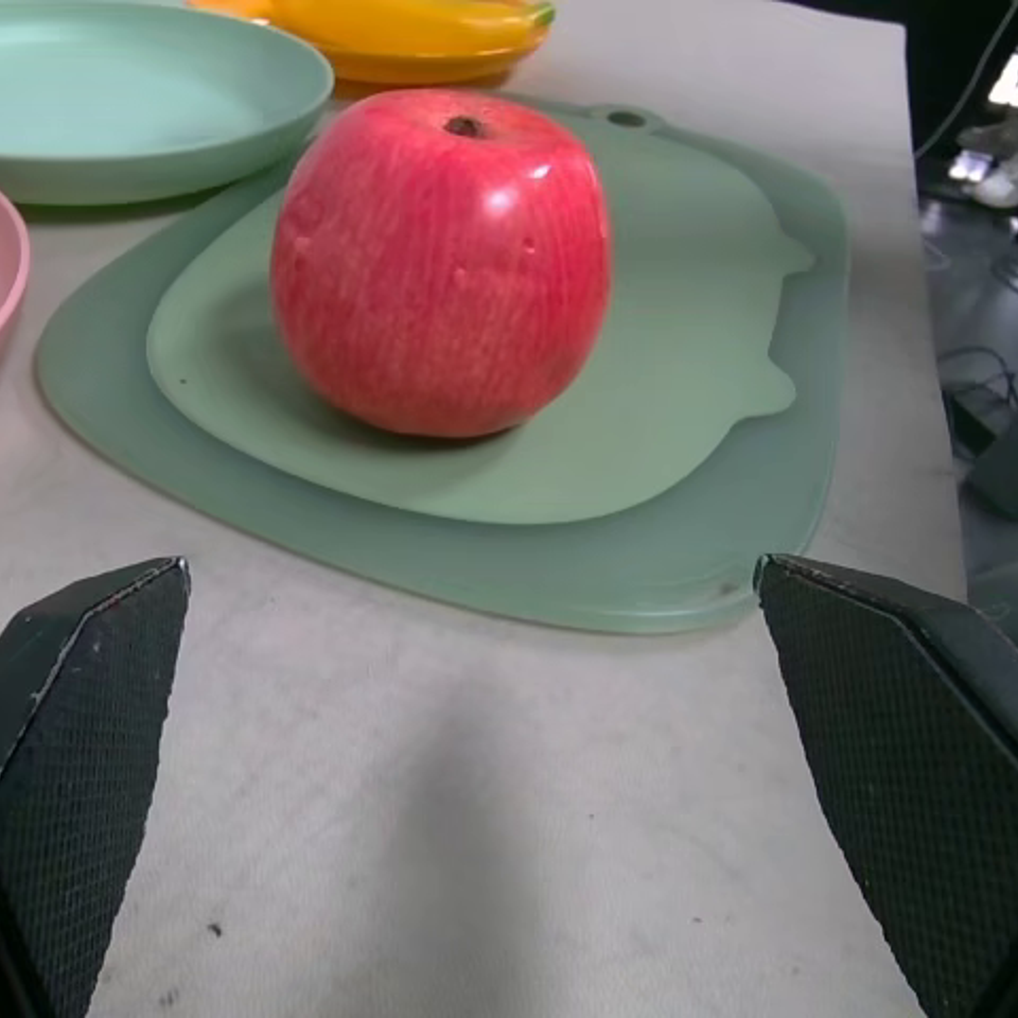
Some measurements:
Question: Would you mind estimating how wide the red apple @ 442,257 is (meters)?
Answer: 0.071

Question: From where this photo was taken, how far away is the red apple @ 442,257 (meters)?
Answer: 0.159

